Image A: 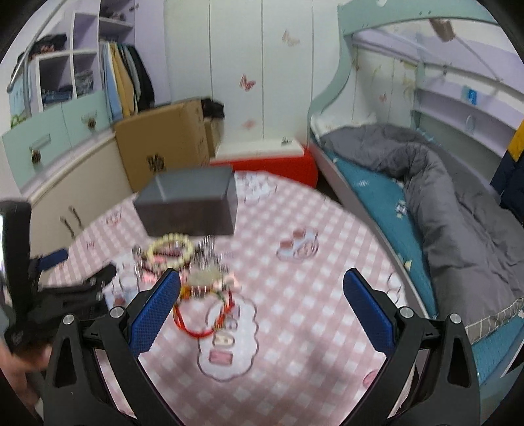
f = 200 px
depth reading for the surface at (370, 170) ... 1022mm
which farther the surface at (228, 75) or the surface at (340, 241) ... the surface at (228, 75)
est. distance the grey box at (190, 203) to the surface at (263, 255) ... 115mm
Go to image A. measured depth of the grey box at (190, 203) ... 246mm
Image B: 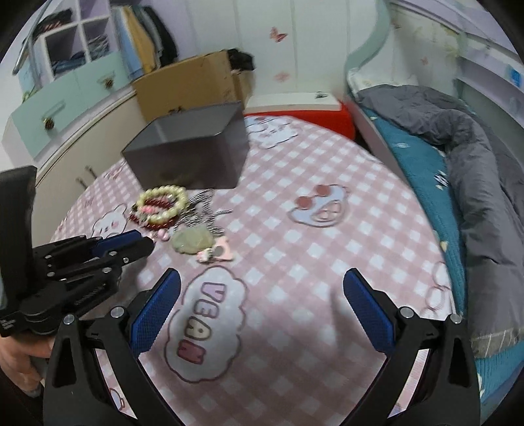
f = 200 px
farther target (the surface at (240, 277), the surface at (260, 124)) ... the surface at (260, 124)
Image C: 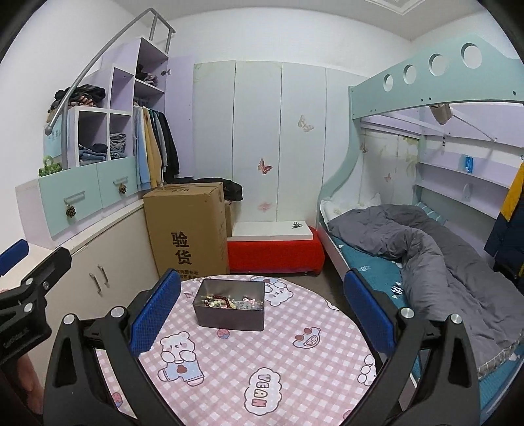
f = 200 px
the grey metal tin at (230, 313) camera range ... 356mm
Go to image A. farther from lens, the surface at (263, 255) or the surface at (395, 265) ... the surface at (395, 265)
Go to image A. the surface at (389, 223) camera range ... 691mm
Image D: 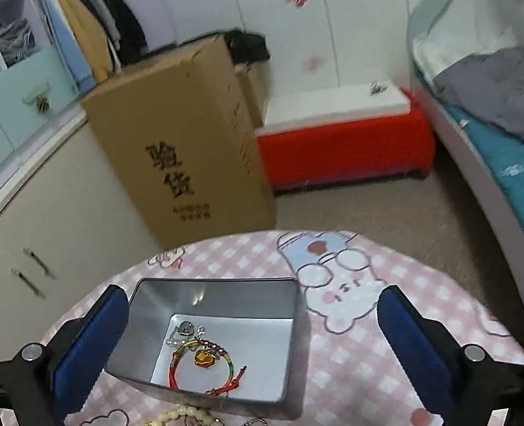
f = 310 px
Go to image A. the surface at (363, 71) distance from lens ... 1226mm
